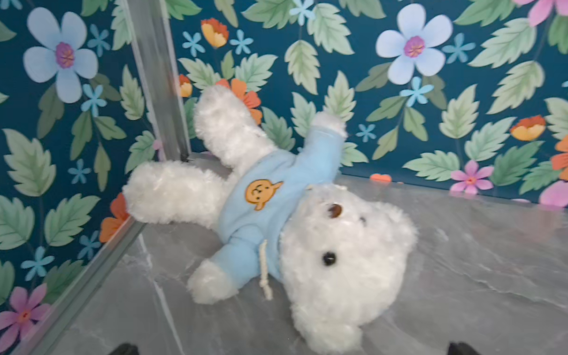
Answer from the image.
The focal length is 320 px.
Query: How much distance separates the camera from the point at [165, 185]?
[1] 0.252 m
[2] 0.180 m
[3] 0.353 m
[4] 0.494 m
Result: [3] 0.353 m
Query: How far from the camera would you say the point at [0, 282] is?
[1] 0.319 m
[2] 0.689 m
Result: [1] 0.319 m
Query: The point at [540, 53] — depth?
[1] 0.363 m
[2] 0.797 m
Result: [1] 0.363 m
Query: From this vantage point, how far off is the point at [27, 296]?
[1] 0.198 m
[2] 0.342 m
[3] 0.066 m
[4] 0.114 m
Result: [2] 0.342 m
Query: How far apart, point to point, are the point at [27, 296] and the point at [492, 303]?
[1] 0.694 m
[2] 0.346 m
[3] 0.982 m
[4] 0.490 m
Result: [4] 0.490 m
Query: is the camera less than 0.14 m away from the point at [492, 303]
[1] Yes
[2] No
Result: [2] No
